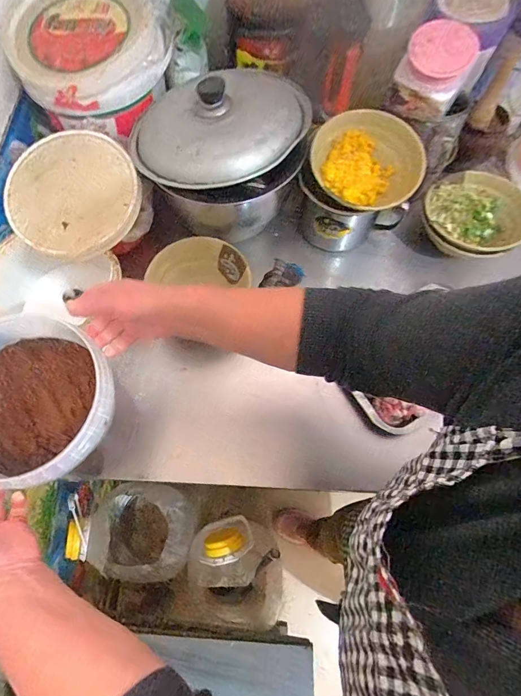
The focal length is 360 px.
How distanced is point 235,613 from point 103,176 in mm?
1190

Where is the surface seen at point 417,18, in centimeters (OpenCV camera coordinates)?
(26.0, -55.7, 71.7)

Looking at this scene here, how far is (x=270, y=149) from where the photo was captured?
54.5cm

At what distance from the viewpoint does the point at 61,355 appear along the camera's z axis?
0.46 meters

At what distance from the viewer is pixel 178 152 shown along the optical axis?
527 millimetres

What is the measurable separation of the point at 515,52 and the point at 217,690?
123.9 centimetres

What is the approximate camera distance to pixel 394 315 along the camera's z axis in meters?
0.36

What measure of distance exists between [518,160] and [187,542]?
116.2 centimetres

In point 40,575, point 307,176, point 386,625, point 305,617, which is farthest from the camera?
point 305,617

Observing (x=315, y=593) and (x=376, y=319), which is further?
(x=315, y=593)

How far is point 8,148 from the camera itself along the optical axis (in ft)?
2.00

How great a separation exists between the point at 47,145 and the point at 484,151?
792 millimetres

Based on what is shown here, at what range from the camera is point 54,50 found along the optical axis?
1.896 ft

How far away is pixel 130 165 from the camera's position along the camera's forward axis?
22.64 inches

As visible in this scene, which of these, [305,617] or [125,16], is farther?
[305,617]

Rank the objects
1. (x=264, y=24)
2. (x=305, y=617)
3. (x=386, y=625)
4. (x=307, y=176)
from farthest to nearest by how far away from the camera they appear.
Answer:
1. (x=305, y=617)
2. (x=264, y=24)
3. (x=307, y=176)
4. (x=386, y=625)

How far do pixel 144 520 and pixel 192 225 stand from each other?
1.00 metres

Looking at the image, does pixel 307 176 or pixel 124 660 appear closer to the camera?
pixel 124 660

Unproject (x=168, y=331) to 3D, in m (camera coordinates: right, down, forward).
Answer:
(-0.106, -0.014, 0.393)

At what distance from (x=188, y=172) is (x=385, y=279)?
0.41 meters

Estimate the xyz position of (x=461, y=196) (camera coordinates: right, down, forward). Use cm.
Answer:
(35.0, -26.0, 71.7)

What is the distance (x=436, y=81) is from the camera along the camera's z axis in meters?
0.63

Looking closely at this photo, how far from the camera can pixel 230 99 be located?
1.880ft
